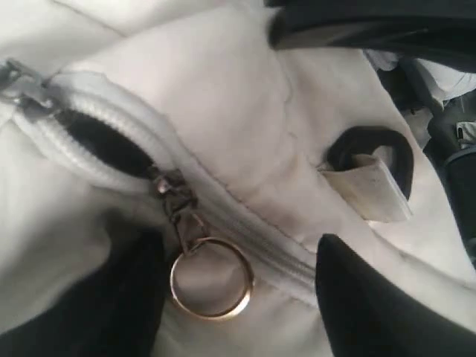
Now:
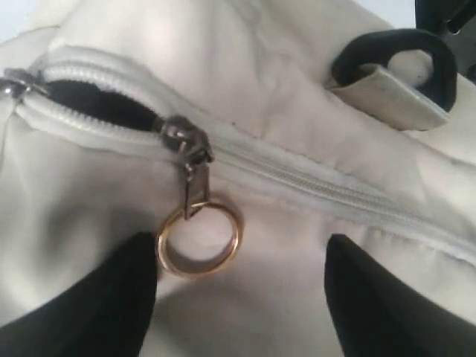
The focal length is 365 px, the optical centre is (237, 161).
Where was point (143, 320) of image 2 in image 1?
on the gripper
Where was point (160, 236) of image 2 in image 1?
moved
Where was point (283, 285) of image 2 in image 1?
out of view
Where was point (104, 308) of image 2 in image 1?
on the gripper
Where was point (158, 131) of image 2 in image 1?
moved
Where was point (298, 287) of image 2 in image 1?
out of view
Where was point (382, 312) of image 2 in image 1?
on the gripper
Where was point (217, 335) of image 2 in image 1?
out of view
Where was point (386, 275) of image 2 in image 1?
on the gripper
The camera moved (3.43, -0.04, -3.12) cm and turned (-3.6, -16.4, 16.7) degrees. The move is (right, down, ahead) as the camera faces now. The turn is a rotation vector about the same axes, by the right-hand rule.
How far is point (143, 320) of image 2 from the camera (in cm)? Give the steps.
Same point in image 1: it moves with the camera, so can't triangulate
Depth by eye: about 10.5 cm
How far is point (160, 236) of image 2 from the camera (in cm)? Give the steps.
Same point in image 1: it moved, so can't triangulate
Depth by eye: about 11.2 cm
